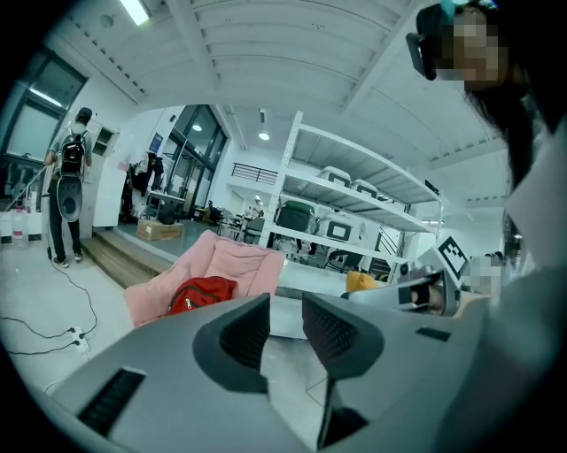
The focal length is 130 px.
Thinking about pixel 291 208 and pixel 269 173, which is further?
pixel 269 173

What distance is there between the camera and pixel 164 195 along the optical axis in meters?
1.944

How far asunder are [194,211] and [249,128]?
418.8 cm

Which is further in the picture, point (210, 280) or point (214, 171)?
point (214, 171)

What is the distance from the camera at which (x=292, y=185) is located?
121.3 centimetres

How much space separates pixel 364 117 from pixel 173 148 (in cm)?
473.8

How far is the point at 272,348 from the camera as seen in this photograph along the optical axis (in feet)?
2.779

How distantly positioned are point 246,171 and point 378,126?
5.792 meters

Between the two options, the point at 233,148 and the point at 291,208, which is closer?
the point at 291,208

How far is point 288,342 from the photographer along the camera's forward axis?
936mm

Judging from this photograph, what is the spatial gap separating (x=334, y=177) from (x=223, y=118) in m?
5.676

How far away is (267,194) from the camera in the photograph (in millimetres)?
6064

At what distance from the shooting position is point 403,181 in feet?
3.626

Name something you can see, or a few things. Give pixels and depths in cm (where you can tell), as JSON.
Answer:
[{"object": "backpack", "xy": [201, 294], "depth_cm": 51.9}, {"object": "person", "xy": [63, 221]}, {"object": "seat", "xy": [235, 264], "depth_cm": 81.5}]

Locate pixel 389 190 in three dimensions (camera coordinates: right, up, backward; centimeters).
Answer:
(134.1, 47.0, -142.9)

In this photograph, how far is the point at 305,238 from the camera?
36.32 inches

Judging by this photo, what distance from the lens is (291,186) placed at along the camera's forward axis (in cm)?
124.4

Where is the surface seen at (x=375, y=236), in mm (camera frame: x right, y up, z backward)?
(2620, -278, -3446)
